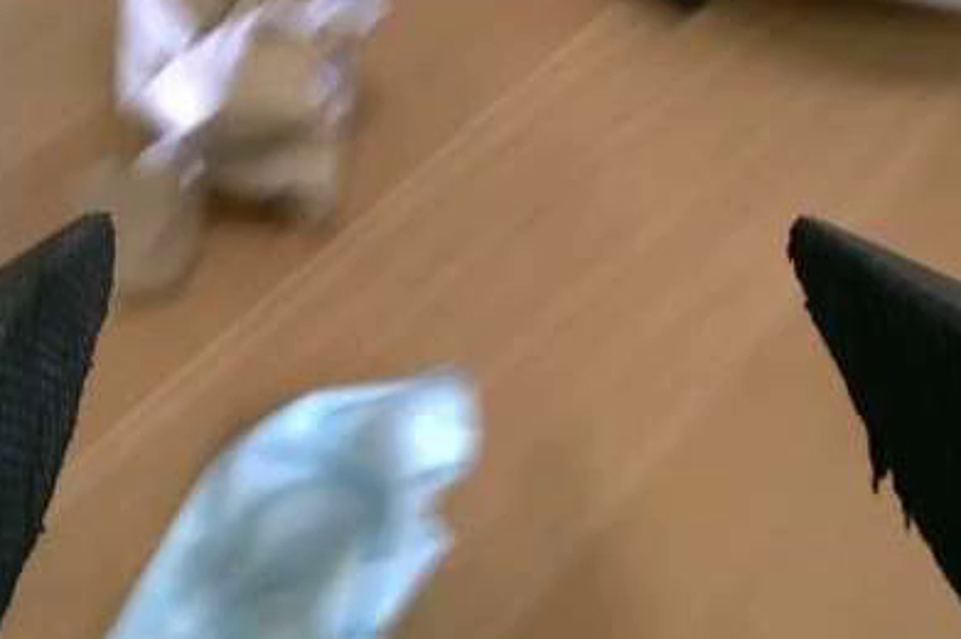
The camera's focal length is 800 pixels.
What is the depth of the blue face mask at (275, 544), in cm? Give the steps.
Physical size: about 9.7 cm
Edges: (183, 505), (411, 602)
Size in the image = sqrt((411 - 183)^2 + (602 - 505)^2) = 248 px
Distance from the camera = focal length * physical size / size in the image = 800 * 9.7 / 248 = 31.3 cm
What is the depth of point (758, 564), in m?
0.306
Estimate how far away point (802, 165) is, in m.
0.392
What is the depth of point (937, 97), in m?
0.404
